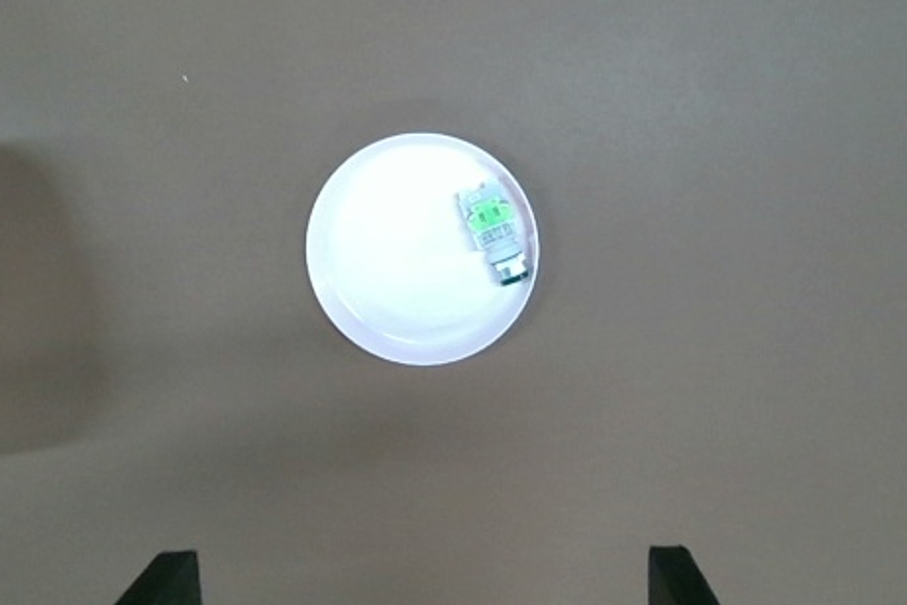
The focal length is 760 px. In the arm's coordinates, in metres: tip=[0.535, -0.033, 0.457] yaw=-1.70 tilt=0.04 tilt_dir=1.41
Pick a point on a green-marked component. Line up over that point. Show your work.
Green-marked component: pixel (495, 230)
Going straight down, the gripper lands at: (479, 294)
Gap right in the image: about 0.013 m
Gap up in the image: about 0.053 m
Image right, in the arm's axes = (cos(yaw), sin(yaw)) = (cos(-1.70), sin(-1.70)) = (-0.129, -0.992)
Image up, in the arm's axes = (-sin(yaw), cos(yaw)) = (0.992, -0.129)
Move = gap right * image right + gap up * image up = 0.013 * (-0.129, -0.992) + 0.053 * (0.992, -0.129) = (0.051, -0.020) m
New position = tip + move = (0.535, -0.033) + (0.051, -0.020) = (0.586, -0.053) m
Length of the move = sqrt(0.051^2 + (-0.020)^2) = 0.055 m
Already lined up (within 0.02 m)? 0.055 >= 0.02, so no
